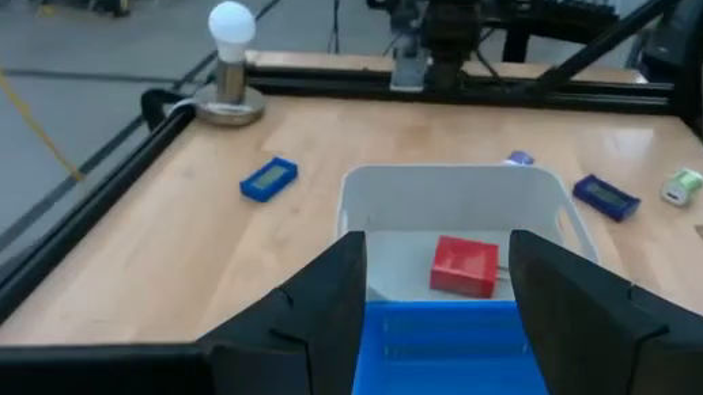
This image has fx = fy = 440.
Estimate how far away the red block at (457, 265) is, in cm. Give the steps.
Actual span ≈ 5.4 cm
Opposite edges: (433, 261), (496, 273)
Apparent span = sqrt((496 - 433)^2 + (273 - 261)^2) = 64 px
Distance from the camera = focal length * actual span / apparent span = 440 * 5.4 / 64 = 37.1 cm
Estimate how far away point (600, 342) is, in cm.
6.7
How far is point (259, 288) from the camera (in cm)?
39.2
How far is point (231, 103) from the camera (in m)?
0.616
